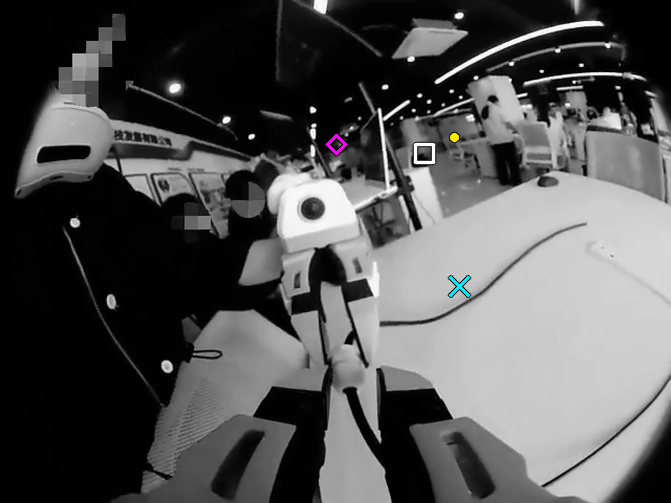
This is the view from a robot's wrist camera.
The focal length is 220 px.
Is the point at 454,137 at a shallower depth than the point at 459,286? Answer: no
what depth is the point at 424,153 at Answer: 4.42 meters
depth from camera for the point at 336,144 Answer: 4.32 meters
